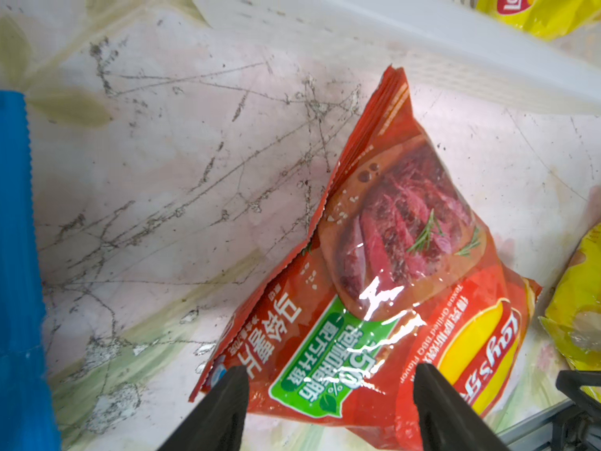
I'm trying to aim at the red bag @ 388,266 — tell me the sideways and up/down shift. Report lengths in inches. 1.0 to the right, 0.8 up
What advance is still needed to bring the fingertips level with the red bag @ 388,266 (inches)? Number only. 1.5
